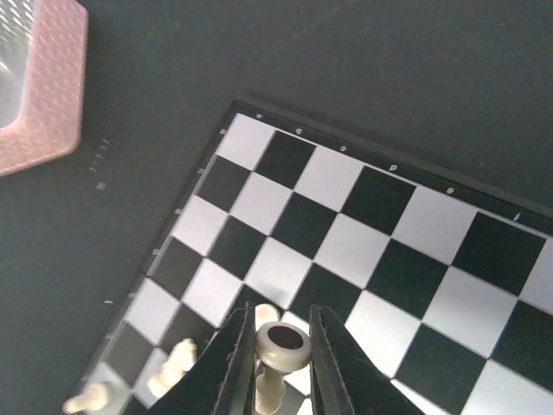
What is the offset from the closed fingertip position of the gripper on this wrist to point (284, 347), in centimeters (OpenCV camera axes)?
(0.0, 0.4, -0.4)

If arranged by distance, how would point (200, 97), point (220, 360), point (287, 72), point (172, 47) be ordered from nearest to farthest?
point (220, 360)
point (287, 72)
point (200, 97)
point (172, 47)

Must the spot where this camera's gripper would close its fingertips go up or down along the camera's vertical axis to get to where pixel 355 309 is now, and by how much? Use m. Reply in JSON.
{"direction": "down", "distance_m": 0.020}

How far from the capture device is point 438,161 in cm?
19.8

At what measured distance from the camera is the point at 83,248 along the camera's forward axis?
0.275 m

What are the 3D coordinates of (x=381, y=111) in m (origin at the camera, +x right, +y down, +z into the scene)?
(0.070, -0.062, 0.217)

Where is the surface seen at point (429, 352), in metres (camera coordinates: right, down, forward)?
(0.076, 0.070, 0.163)

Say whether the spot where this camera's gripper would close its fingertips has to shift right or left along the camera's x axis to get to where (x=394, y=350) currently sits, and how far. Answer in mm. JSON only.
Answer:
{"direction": "right", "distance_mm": 58}

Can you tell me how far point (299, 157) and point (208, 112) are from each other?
95 millimetres

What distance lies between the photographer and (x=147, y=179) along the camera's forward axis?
0.882 ft

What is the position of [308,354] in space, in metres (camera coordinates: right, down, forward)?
(0.010, 0.040, 0.091)

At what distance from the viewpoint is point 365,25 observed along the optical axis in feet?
0.775

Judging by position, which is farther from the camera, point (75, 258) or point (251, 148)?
point (75, 258)

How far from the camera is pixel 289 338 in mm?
93

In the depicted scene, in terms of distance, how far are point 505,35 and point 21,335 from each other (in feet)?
1.353

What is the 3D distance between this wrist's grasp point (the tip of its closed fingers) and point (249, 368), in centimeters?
2.0

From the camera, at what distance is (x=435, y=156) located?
0.199 metres

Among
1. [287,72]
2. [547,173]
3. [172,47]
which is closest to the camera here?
[547,173]

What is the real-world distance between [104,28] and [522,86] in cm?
36.1

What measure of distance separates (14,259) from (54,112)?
0.136 meters

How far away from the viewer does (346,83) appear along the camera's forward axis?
0.755ft

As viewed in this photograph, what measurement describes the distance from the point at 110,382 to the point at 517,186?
27.2 centimetres

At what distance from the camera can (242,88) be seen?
0.849 ft

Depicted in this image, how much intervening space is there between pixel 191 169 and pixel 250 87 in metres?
0.078

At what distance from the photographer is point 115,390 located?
216 mm

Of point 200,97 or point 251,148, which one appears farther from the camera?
point 200,97
